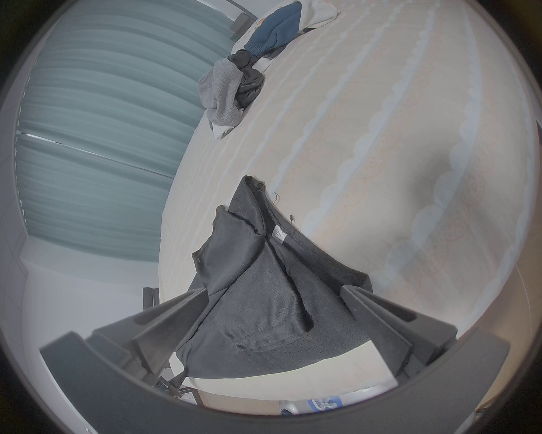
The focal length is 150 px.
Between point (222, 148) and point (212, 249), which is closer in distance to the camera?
point (212, 249)

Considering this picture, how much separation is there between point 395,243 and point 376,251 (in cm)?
1.5

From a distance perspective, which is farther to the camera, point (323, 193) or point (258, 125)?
point (258, 125)

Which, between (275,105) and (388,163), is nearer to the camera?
(388,163)

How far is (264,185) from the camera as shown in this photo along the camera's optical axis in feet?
0.66

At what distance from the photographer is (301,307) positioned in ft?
0.38

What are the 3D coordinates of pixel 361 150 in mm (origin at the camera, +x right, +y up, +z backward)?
(82, 60, -113)

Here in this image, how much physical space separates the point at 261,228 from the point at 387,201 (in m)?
0.13

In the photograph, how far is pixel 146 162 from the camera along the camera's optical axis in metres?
1.18

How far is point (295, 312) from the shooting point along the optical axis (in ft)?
0.38

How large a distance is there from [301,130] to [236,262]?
194 millimetres

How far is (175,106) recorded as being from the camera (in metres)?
0.99

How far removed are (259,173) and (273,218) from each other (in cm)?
8.4

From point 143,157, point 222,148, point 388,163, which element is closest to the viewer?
point 388,163

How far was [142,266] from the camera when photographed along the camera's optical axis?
188.3cm

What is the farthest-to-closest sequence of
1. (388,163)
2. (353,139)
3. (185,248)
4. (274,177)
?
1. (185,248)
2. (274,177)
3. (353,139)
4. (388,163)

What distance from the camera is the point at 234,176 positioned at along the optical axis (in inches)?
10.63

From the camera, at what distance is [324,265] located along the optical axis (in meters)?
0.12

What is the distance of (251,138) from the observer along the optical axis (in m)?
0.26

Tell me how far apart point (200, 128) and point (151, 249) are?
7.138 ft

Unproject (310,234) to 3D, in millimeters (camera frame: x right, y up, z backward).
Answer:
(38, -17, -138)

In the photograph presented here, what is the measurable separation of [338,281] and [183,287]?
486 millimetres

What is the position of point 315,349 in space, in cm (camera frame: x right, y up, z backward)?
(3.8, -11.2, -9.5)
